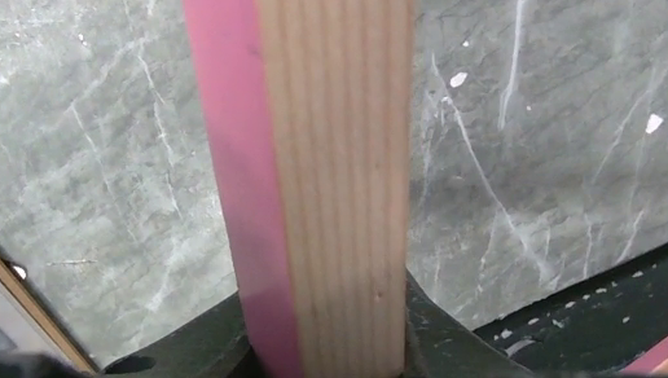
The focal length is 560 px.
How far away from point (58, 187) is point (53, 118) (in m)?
0.029

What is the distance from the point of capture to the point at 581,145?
266 mm

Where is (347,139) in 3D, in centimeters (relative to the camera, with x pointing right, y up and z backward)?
(0.2, 0.6, -6.6)

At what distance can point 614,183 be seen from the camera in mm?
277

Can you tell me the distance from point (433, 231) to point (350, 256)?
0.673 feet

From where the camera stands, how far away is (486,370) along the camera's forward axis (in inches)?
2.90

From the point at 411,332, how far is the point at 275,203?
0.037 metres

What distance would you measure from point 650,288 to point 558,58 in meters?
0.151

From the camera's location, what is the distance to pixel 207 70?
6.7cm

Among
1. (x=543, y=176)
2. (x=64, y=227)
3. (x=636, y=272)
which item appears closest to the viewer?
(x=64, y=227)

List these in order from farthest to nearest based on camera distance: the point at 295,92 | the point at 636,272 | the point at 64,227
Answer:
the point at 636,272
the point at 64,227
the point at 295,92

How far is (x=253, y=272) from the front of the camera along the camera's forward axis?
78 mm

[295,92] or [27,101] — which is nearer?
[295,92]

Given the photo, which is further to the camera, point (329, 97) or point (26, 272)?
point (26, 272)

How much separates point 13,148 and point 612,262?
0.965 feet

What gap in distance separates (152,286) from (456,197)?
14.9cm

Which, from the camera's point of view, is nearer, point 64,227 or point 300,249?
point 300,249

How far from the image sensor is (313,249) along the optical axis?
7.1 cm

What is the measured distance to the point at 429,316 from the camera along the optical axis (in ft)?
0.321

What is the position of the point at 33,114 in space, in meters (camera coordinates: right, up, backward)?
(-0.118, 0.029, -0.226)

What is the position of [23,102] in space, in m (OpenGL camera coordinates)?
(-0.121, 0.034, -0.224)

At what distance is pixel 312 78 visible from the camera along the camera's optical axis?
6.1cm

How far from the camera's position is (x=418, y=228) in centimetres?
27.1
